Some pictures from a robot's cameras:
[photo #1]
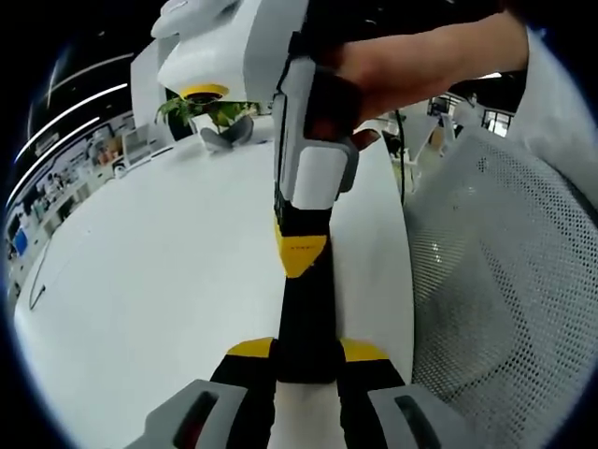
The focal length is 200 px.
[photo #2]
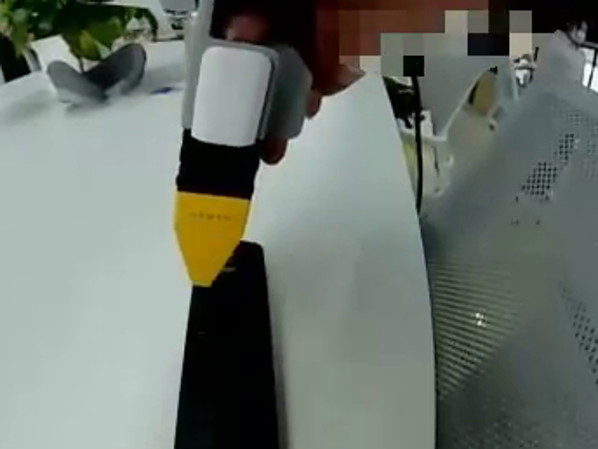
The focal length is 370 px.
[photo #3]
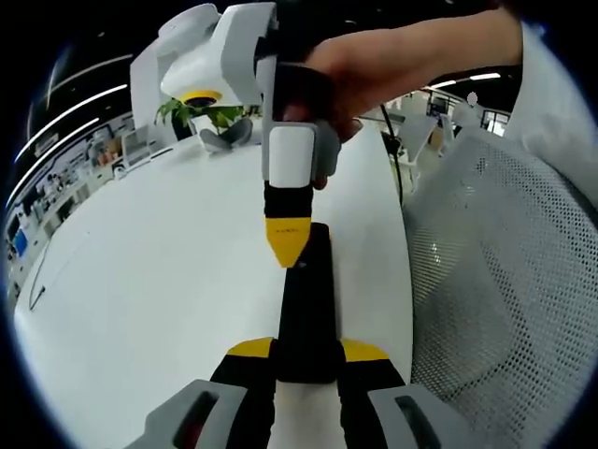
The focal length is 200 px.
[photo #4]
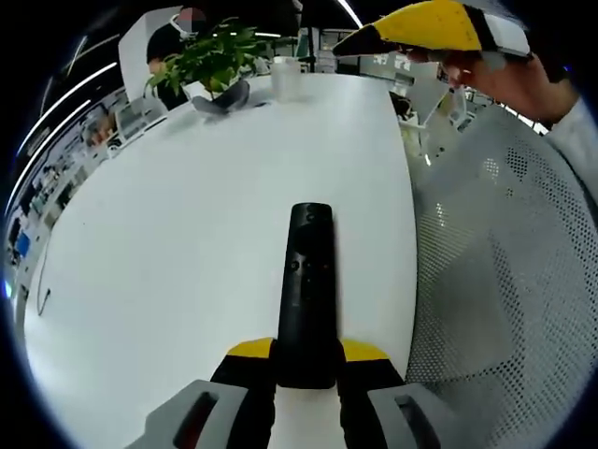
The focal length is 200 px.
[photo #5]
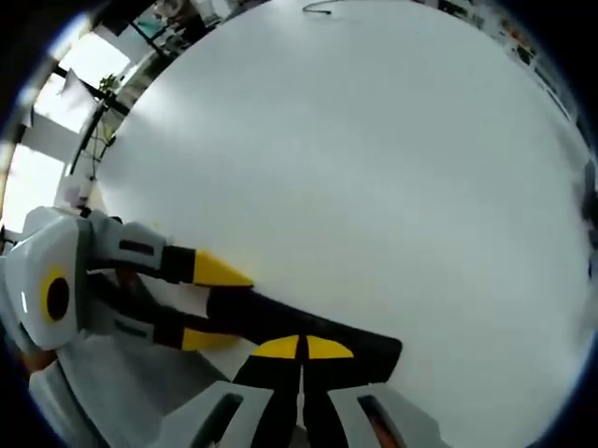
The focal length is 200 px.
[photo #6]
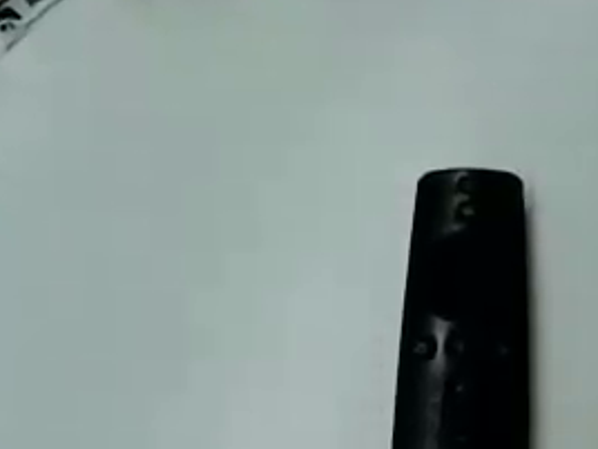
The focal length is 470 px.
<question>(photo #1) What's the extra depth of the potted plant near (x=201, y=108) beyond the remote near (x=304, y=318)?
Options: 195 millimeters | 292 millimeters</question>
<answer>292 millimeters</answer>
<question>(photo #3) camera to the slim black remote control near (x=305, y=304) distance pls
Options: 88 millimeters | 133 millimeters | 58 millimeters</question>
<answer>133 millimeters</answer>
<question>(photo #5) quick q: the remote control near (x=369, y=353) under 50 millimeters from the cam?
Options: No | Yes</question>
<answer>No</answer>
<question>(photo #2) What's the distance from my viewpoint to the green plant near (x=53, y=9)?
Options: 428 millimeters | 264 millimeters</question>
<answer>428 millimeters</answer>
